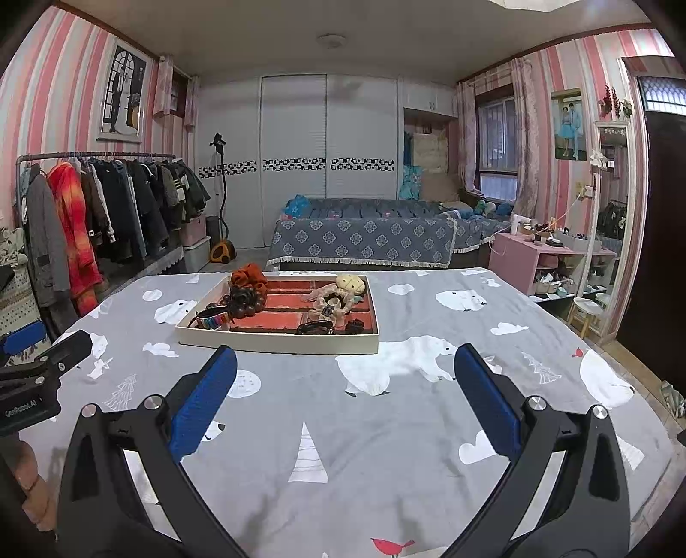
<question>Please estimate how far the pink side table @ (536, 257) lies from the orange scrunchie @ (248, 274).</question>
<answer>around 1763 mm</answer>
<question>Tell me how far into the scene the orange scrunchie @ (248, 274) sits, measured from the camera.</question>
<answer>around 560 mm</answer>
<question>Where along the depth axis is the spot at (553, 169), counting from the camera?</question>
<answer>around 1819 mm</answer>
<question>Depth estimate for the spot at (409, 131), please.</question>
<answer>around 3581 mm</answer>
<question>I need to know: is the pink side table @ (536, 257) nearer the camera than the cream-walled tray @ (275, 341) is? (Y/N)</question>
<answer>N</answer>
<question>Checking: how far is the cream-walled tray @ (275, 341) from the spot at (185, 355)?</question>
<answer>around 157 mm</answer>
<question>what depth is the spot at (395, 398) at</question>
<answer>around 290 mm</answer>
